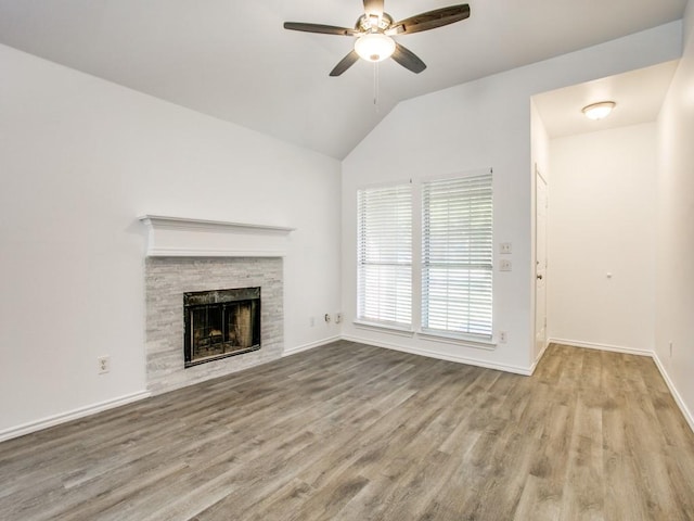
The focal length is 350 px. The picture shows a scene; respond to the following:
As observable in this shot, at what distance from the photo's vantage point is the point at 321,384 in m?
3.39

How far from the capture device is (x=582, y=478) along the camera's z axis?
198 cm

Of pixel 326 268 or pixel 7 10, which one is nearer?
pixel 7 10

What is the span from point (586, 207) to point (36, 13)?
19.1 ft

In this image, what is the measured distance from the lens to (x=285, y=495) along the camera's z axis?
1841 mm

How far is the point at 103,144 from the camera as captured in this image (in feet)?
9.36

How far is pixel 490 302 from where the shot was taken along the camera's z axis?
3.86 meters

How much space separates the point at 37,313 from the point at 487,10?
4.11m

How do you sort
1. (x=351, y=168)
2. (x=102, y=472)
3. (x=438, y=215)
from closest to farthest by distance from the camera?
(x=102, y=472)
(x=438, y=215)
(x=351, y=168)

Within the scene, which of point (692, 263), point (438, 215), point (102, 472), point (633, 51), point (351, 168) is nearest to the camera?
point (102, 472)

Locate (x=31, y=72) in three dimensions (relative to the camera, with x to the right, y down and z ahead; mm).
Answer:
(-2249, -1343, 2516)

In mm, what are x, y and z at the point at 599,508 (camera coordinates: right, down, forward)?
(1248, 1227, 1744)

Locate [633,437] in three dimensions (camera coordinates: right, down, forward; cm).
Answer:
(197, 122, 242)

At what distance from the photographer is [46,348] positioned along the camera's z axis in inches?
101

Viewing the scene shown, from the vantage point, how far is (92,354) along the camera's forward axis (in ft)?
9.14

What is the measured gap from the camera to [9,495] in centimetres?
184

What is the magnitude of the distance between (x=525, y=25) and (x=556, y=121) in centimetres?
166

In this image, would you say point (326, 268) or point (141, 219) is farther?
point (326, 268)

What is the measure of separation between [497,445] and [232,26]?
3643mm

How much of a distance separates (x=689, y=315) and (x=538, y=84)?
2431 millimetres

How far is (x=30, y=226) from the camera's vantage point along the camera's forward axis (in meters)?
2.51

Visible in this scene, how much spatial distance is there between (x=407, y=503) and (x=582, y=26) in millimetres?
3786
